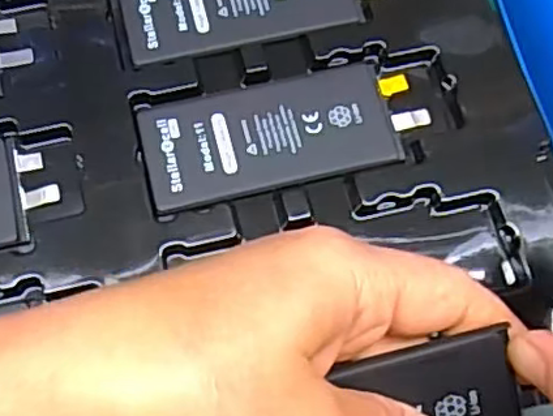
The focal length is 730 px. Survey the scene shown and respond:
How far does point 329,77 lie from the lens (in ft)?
0.97

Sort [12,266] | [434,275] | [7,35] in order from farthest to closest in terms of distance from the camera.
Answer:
1. [7,35]
2. [12,266]
3. [434,275]

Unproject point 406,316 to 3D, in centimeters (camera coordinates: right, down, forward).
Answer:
(3.3, 2.7, 19.6)

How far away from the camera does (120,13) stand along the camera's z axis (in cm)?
29.1

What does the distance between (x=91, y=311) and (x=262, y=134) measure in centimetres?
13.6

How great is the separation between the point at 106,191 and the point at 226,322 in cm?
12.2

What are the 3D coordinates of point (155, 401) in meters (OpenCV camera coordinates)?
(-0.025, 0.040, 0.153)

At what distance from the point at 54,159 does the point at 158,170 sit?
0.04 meters

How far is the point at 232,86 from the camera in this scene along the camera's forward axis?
0.956 feet

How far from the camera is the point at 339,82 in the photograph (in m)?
0.29

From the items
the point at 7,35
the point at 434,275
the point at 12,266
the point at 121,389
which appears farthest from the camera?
the point at 7,35

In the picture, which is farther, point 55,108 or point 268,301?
point 55,108

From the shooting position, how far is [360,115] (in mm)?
290

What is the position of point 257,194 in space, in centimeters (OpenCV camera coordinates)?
(-0.7, -0.5, 27.8)

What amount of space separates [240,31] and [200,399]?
180 millimetres

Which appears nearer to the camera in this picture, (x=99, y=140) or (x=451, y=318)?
(x=451, y=318)

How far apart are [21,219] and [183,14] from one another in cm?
10.6

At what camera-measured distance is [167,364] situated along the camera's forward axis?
156 millimetres

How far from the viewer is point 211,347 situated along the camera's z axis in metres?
0.16

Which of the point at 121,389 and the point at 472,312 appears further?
the point at 472,312

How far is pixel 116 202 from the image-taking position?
26.7 cm

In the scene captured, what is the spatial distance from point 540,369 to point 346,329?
58 millimetres

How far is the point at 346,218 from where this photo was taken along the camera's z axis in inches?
11.09
